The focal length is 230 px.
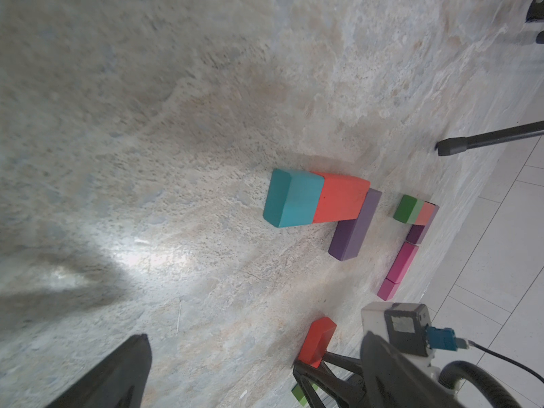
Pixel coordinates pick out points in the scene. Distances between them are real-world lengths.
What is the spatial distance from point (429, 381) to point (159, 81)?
0.123 m

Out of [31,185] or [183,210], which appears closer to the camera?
[31,185]

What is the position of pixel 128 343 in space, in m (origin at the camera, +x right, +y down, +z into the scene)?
(-0.054, 0.049, 0.079)

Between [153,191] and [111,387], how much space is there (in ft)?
0.206

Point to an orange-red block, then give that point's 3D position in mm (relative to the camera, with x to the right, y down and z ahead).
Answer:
(341, 200), at (47, -2, 160)

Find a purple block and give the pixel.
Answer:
(356, 230)

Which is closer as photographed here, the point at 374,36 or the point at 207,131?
the point at 207,131

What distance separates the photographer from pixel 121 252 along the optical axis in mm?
90

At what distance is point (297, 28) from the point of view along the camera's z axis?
4.29 inches

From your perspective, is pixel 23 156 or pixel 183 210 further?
pixel 183 210

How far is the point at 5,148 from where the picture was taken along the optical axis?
6.0 centimetres

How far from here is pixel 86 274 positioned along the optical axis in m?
0.084

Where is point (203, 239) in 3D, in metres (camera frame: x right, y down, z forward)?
(-0.036, 0.018, 0.115)

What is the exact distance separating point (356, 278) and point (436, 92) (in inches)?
7.79

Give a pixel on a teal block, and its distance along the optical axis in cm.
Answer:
[292,197], 12.7 cm

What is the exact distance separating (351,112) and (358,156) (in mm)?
37

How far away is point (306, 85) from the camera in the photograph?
12.4cm

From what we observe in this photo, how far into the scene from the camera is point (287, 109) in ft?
0.400

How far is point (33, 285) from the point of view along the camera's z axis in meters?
0.074

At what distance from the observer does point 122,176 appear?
0.081 meters
